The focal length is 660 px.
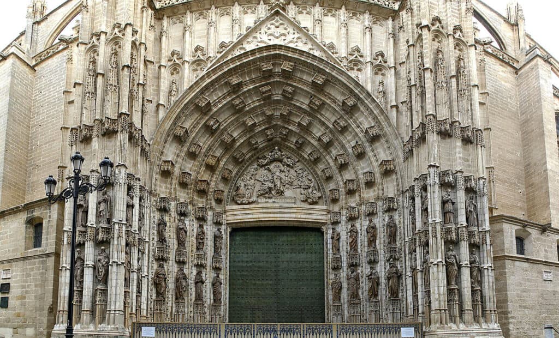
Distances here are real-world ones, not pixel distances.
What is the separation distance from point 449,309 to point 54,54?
14.8 meters

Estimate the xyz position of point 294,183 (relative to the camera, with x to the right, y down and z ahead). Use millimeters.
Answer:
(456, 456, 20000)

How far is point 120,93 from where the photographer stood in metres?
17.1

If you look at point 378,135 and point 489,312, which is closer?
point 489,312

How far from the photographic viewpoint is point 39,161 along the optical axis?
20.9 meters

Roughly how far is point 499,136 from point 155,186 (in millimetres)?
10934

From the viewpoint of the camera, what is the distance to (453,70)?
17.1m

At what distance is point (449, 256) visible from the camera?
15.7 m

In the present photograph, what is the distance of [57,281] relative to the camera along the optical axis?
16.8 metres

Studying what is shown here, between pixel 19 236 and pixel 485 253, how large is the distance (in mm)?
12220

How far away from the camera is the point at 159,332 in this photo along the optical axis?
1595 centimetres

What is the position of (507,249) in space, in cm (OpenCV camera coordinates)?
(594, 210, 1717)

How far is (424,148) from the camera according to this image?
1683cm

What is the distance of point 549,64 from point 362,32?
23.4 feet

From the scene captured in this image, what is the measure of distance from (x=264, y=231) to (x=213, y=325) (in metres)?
4.40

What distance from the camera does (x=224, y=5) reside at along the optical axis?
19.7 metres

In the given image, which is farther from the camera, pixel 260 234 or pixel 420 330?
pixel 260 234

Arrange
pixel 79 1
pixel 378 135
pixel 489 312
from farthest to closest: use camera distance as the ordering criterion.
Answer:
1. pixel 79 1
2. pixel 378 135
3. pixel 489 312

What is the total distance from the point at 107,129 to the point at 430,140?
8136 mm

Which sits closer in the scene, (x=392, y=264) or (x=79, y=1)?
(x=392, y=264)

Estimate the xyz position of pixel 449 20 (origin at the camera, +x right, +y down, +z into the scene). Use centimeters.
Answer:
(456, -397, 1766)

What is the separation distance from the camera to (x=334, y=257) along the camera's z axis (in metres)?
18.8

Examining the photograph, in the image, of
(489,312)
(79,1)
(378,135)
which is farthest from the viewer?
(79,1)
